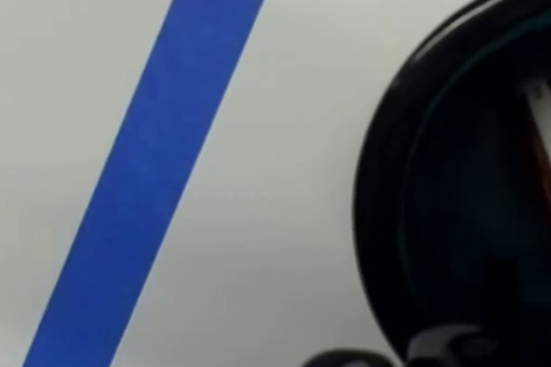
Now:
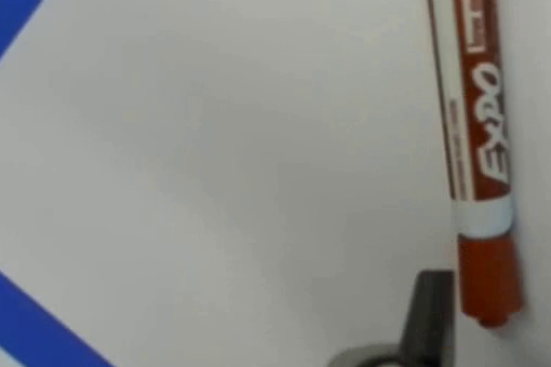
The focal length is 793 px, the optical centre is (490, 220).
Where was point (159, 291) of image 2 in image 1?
out of view
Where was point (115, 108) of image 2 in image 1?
out of view
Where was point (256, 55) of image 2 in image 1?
out of view
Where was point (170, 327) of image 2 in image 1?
out of view
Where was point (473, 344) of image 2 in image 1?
out of view
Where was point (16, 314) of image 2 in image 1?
out of view
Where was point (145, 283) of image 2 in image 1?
out of view
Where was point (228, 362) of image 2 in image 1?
out of view
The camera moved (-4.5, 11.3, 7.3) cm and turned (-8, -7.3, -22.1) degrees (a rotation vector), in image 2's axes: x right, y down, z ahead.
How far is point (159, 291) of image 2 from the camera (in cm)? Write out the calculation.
Same point in image 1: out of view, so can't triangulate
Depth ~ 24.7 cm
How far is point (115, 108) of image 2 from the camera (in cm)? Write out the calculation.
Same point in image 1: out of view, so can't triangulate
Depth ~ 23.0 cm
